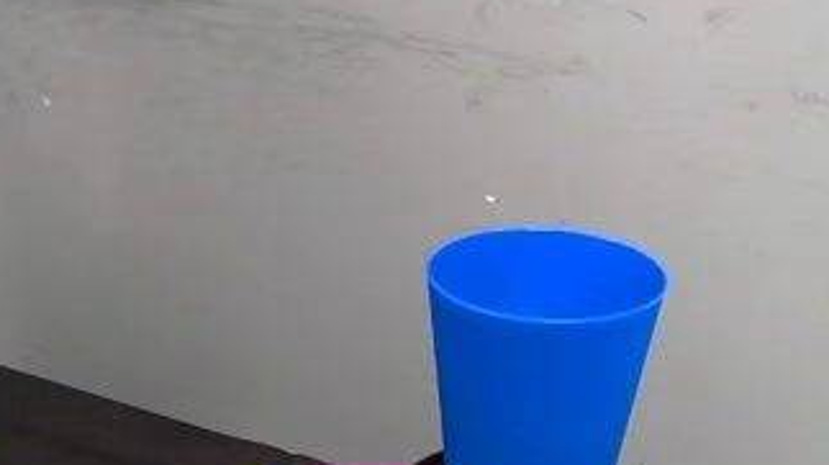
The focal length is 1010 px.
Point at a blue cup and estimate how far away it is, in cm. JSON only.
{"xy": [529, 278], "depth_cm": 29.8}
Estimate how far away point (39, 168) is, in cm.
92.7
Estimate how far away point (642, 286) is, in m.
0.273
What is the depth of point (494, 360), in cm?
25.4
